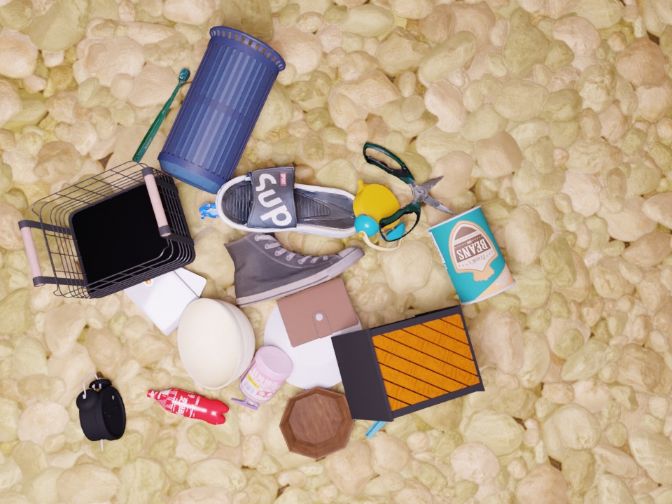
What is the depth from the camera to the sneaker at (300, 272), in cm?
110.1
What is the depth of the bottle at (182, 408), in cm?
110.3
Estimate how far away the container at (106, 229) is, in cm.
103.4
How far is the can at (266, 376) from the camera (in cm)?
108.3
